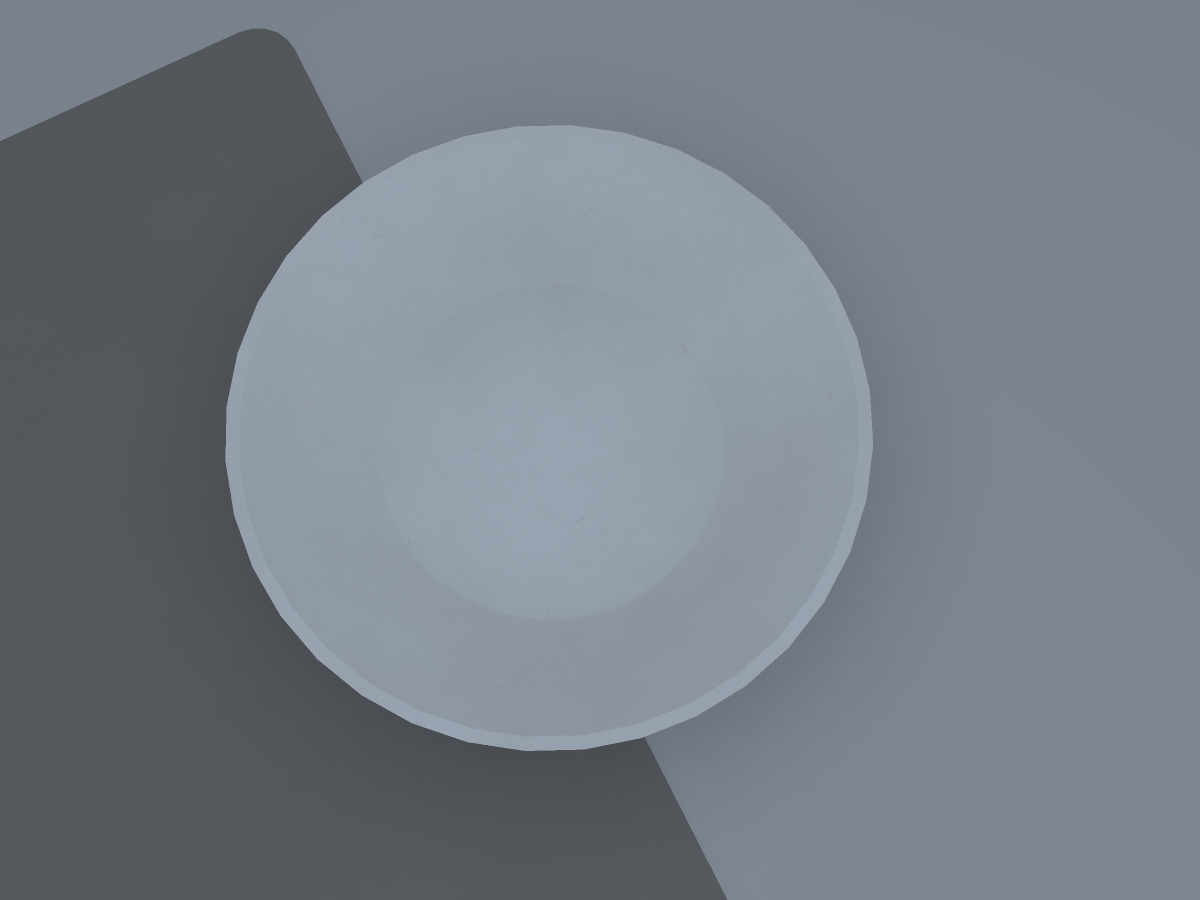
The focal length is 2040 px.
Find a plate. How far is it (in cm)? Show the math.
Location: (549, 438)
Edge pixels: (226, 445), (871, 430)
Apparent size = sqrt((871 - 226)^2 + (445 - 430)^2) = 645 px
Real size: about 14.0 cm
Distance = focal length * real size / apparent size = 2040 * 14.0 / 645 = 44.3 cm
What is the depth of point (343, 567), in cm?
44.7
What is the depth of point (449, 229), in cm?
46.6
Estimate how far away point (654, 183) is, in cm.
46.2
